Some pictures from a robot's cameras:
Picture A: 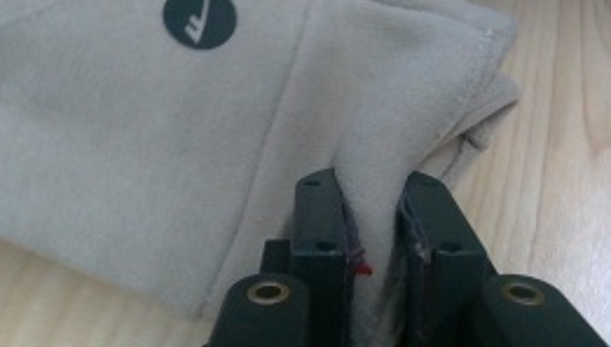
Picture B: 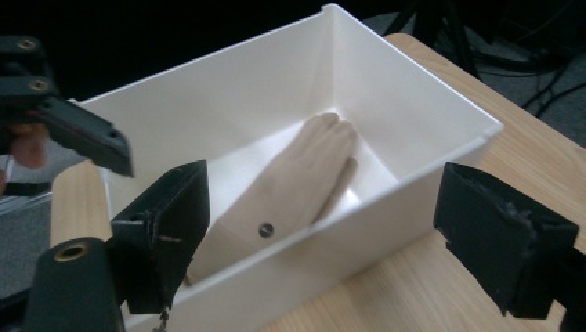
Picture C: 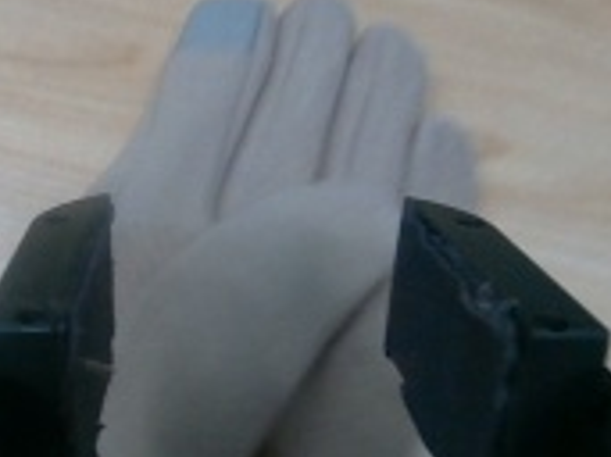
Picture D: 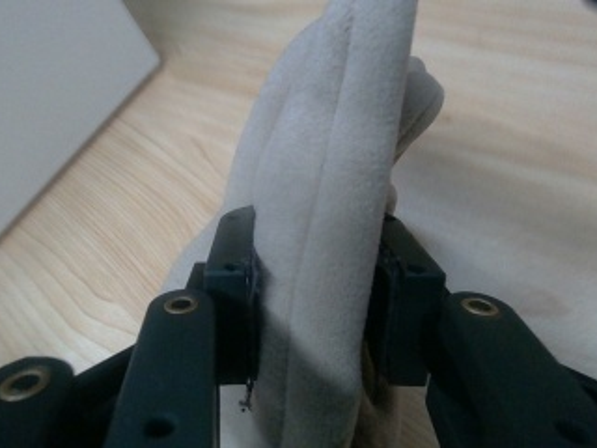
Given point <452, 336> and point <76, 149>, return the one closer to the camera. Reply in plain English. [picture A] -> Pretty sure it's point <452, 336>.
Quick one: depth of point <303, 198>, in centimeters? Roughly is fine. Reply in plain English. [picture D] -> Depth: 8 cm.
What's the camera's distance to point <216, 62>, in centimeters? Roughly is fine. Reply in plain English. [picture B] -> Looks like 30 cm.
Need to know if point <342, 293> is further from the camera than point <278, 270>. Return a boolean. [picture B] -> True
